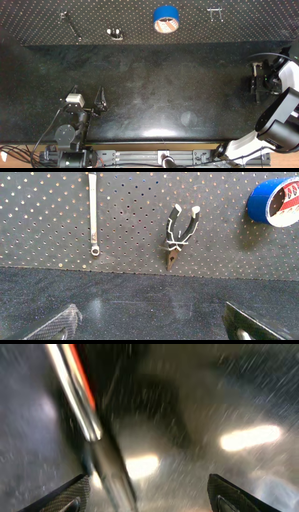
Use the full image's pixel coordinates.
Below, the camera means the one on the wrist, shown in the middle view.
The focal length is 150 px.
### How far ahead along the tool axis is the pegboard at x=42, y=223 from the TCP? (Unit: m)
0.212 meters

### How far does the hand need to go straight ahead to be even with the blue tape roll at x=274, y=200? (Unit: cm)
26.2 centimeters

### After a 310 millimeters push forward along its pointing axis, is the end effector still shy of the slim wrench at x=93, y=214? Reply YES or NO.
NO

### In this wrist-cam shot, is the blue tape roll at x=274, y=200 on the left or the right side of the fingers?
right

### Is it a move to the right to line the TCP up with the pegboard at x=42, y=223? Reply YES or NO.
NO

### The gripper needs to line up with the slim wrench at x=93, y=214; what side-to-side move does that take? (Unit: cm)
left: 11.8 centimeters

